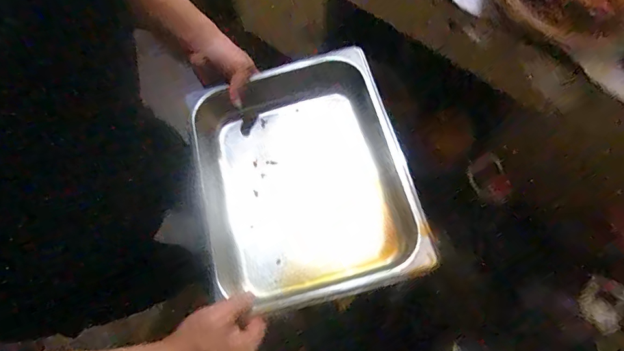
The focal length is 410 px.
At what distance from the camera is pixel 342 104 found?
2.044 feet

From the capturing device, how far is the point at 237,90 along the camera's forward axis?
1.923 feet

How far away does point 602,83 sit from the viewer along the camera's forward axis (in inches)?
24.39

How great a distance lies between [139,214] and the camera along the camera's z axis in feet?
1.57

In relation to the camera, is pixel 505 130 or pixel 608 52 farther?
pixel 505 130

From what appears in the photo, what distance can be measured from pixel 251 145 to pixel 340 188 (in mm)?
149

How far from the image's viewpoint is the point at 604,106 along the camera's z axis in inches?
24.72

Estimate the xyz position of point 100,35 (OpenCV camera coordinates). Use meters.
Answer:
(-0.245, -0.162, 0.478)

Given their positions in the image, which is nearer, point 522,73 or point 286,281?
point 286,281

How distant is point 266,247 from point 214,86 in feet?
0.77

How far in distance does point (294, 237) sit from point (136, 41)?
1.057 feet

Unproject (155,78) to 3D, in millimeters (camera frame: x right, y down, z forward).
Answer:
(-201, -125, 533)

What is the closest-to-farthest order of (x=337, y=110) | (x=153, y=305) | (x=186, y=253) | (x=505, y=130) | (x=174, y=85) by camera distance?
(x=153, y=305)
(x=186, y=253)
(x=174, y=85)
(x=337, y=110)
(x=505, y=130)

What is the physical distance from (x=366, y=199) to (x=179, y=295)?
0.27 m

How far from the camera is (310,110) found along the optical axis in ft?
2.06

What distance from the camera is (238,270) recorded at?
1.770ft

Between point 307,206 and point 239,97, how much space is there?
181 mm

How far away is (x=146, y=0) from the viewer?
1.694 feet

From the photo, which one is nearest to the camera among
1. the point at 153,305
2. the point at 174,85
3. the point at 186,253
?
the point at 153,305

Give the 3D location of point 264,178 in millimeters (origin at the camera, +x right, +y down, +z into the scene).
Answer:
(-70, 4, 603)

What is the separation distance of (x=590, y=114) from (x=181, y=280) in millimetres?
638

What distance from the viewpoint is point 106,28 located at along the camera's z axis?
484 millimetres

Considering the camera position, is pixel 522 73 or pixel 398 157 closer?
pixel 398 157
